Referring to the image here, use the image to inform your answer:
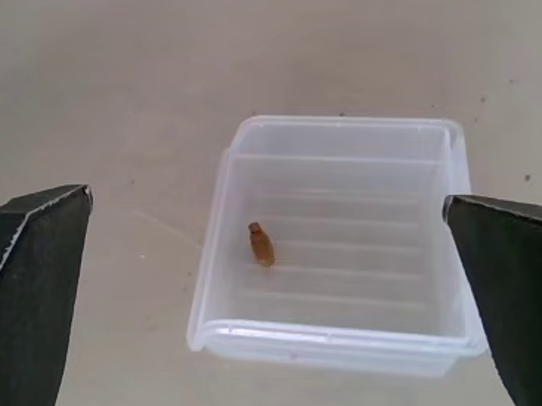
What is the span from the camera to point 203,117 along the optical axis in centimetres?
32.0

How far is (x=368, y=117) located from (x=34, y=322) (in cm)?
26.1

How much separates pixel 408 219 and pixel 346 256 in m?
0.035

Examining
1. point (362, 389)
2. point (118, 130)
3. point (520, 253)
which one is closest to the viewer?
point (520, 253)

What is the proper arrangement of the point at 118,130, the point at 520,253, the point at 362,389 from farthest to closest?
the point at 118,130 > the point at 362,389 > the point at 520,253

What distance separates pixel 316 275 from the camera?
26.3cm

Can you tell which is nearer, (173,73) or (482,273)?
(482,273)

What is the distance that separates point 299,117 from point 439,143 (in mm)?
69

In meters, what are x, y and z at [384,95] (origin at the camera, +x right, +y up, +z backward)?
(0.062, 0.059, -0.321)

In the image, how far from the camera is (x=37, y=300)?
0.075 metres

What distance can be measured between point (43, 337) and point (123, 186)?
0.740 feet

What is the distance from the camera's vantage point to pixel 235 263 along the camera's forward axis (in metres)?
0.270

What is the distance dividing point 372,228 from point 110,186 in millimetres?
133

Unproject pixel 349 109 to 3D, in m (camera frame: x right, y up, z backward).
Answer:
(0.042, 0.051, -0.318)

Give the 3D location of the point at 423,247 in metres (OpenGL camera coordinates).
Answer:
(0.067, -0.019, -0.268)

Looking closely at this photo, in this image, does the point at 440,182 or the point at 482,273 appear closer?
the point at 482,273

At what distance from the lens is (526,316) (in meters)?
0.085

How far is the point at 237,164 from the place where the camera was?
0.297 metres

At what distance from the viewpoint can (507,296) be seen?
9.0 cm

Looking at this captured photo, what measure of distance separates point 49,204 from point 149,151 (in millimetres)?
232

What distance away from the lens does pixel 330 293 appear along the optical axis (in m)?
0.258

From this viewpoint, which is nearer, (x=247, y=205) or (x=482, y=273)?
(x=482, y=273)

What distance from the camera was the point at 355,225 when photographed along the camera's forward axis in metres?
0.276
